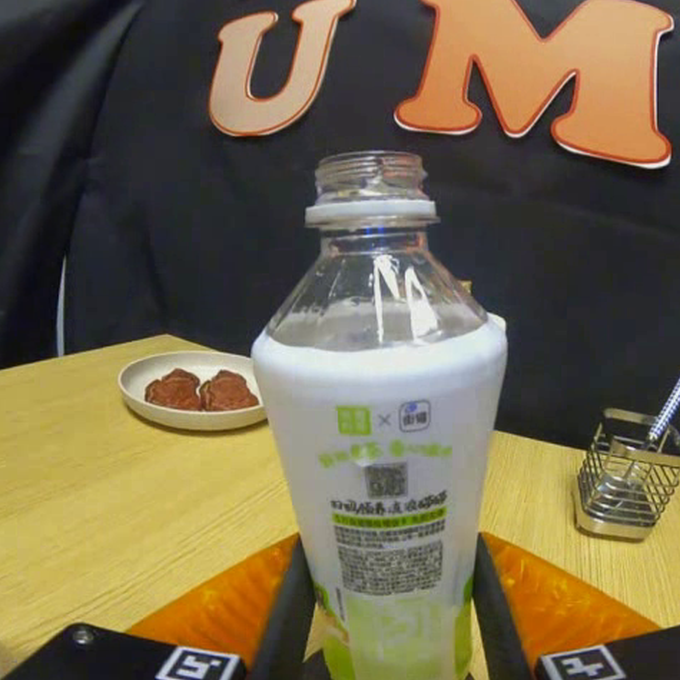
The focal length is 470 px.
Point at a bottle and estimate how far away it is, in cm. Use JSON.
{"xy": [380, 342], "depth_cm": 8.7}
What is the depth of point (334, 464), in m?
0.092
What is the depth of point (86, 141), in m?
0.785
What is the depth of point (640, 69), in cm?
40.5
